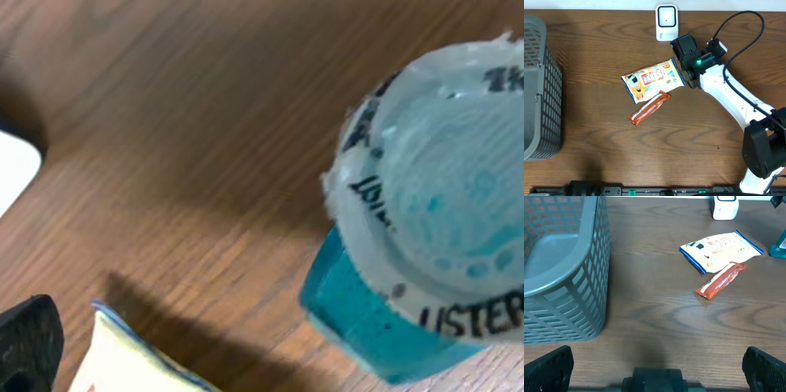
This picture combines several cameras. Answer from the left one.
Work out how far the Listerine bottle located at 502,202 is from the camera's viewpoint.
Roughly 2.5 inches from the viewpoint.
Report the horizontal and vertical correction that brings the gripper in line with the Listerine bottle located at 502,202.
About 1.2 inches right and 1.6 inches up.
